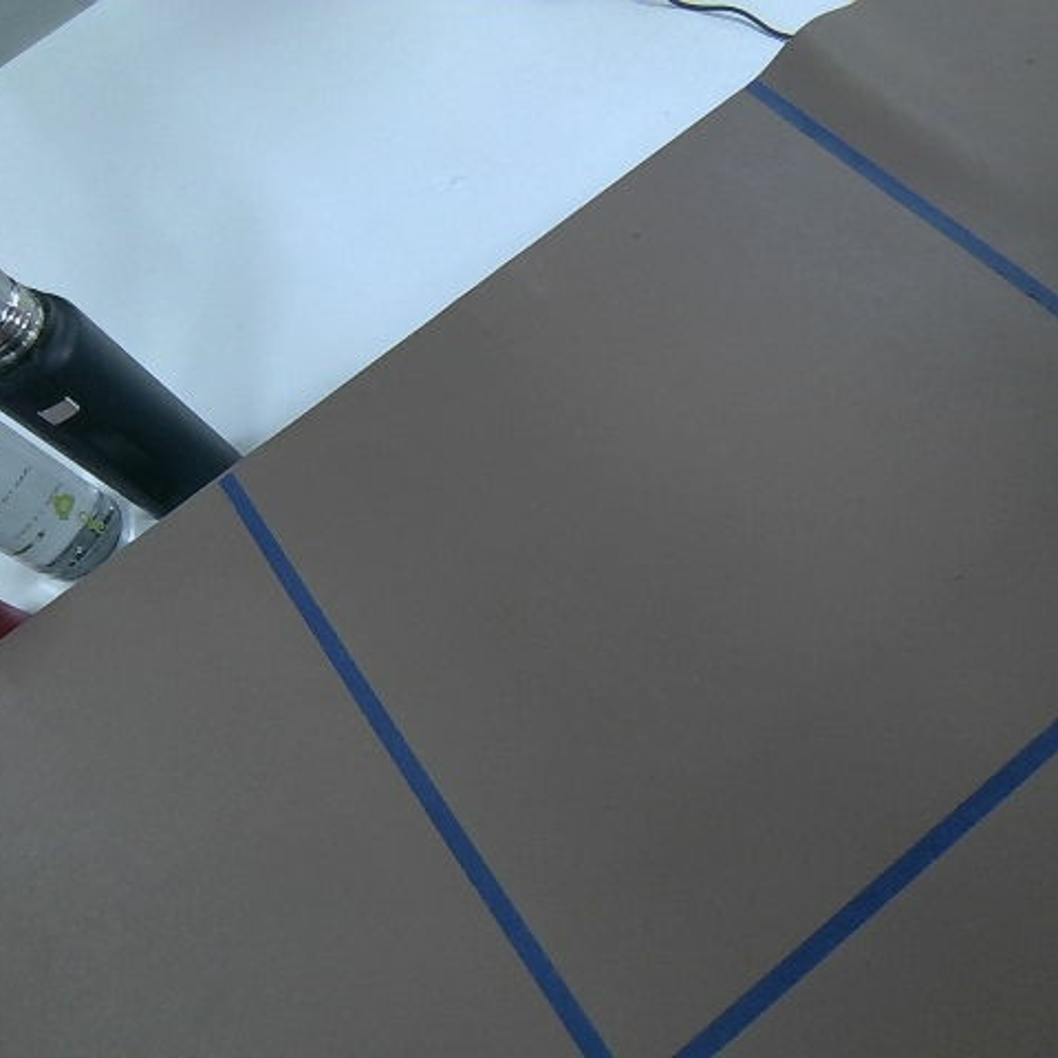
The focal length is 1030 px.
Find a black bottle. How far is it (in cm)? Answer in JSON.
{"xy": [31, 353], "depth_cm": 53.9}
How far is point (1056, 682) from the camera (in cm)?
45.1
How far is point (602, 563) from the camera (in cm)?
52.1
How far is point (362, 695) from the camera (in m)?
0.517
